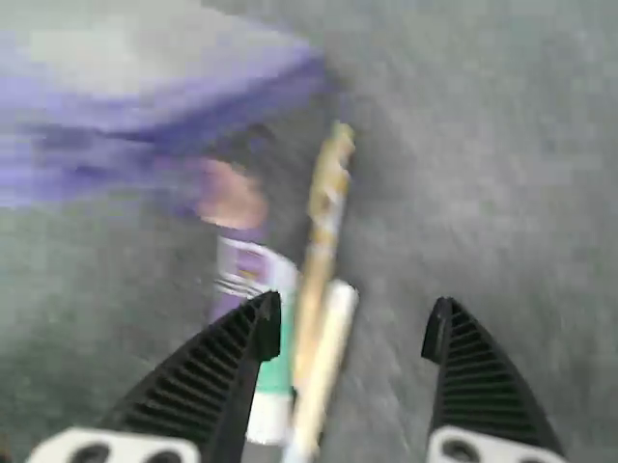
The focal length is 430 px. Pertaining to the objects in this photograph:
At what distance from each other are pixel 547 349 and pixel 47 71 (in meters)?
0.340

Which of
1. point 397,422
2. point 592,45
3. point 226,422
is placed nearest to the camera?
point 226,422

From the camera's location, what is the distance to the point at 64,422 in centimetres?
22.1

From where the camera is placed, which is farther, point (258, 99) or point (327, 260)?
point (258, 99)

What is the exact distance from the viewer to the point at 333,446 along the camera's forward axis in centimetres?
20.8

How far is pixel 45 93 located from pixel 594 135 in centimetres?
33.3

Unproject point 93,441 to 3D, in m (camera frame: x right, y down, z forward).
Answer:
(-0.037, 0.034, 0.072)

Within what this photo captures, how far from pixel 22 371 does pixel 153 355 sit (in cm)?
7.1

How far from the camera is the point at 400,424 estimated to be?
20.8cm

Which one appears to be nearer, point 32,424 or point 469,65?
point 32,424

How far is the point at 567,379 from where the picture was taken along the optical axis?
0.208 m

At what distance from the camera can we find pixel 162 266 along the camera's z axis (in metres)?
0.240

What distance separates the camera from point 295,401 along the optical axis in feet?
0.696

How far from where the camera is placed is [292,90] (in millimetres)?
268

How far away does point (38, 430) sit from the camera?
220 millimetres

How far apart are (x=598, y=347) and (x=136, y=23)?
1.097 feet

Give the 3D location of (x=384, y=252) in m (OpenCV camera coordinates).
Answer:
(0.036, 0.011, 0.233)

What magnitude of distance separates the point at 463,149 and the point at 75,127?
235 mm

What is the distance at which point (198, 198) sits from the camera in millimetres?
251

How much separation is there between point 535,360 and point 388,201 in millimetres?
107

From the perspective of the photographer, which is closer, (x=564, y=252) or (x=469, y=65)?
(x=564, y=252)

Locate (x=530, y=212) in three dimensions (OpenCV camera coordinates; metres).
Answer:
(0.113, -0.010, 0.233)

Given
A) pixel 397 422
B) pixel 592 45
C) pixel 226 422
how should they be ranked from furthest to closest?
pixel 592 45, pixel 397 422, pixel 226 422
